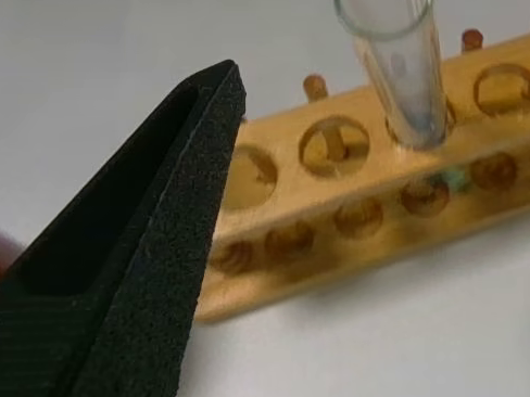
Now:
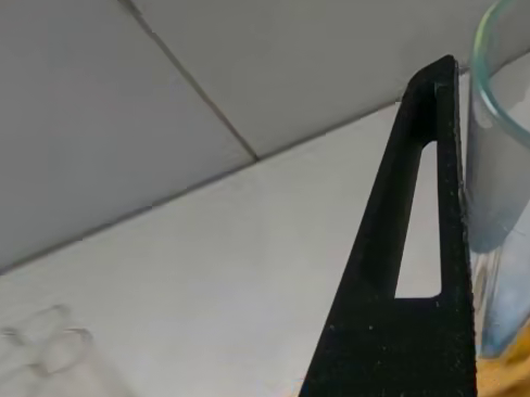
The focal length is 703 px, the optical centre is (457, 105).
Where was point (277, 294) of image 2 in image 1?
[128, 84]
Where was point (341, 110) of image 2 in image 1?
out of view
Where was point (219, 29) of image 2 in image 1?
out of view
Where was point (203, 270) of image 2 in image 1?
[36, 49]
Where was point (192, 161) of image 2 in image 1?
out of view
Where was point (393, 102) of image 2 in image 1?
out of view
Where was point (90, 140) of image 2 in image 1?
out of view
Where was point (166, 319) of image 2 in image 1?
out of view
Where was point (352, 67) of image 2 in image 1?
out of view
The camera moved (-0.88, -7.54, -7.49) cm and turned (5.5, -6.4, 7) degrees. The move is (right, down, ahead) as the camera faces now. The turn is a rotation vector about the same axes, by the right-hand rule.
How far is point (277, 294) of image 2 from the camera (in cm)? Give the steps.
Same point in image 1: (128, 84)
Lens distortion: small
Corrected for the turn = (128, 84) rotated by (-5.5, 6.4, -7) degrees = (222, 185)
Parallax in y = 185 - 294 = -109 px
Pixels from centre = 185 - 105 = 80 px
Depth = (focal length * move down - pixels from centre * move ahead) / parallax = (703 * (-7.54) - 80 * (-7.49)) / (-109) = (-5300.62 - (-599.2)) / (-109) = -4701.42 / (-109) = 43.1 cm
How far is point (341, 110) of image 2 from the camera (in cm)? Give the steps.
Same point in image 1: out of view, so can't triangulate
Depth ≈ 47.6 cm
